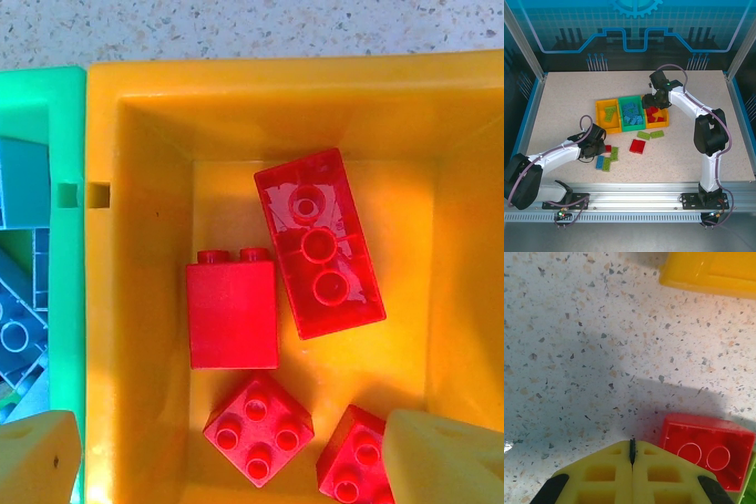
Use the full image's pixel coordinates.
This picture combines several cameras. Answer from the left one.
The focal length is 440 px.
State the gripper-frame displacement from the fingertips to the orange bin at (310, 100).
Travel 2.0 centimeters to the right, 6.2 centimeters up and 5.0 centimeters forward.
